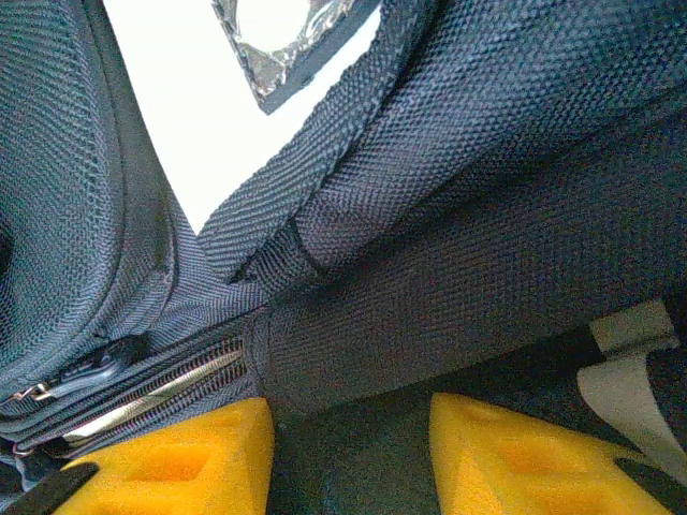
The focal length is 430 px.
**Question:** Given that the backpack seen at (482, 247) won't move, must the silvery zipper seen at (150, 398) go left or right to reach it?
**Answer:** Right

**Question:** For moving the silvery zipper seen at (150, 398) to the backpack seen at (482, 247), state the direction in the image: up or down.
**Answer:** Up

**Question:** The silvery zipper seen at (150, 398) is fixed in place. Closer to the camera or farther from it: which way does the backpack seen at (482, 247) have to go to reach it?
**Answer:** Farther

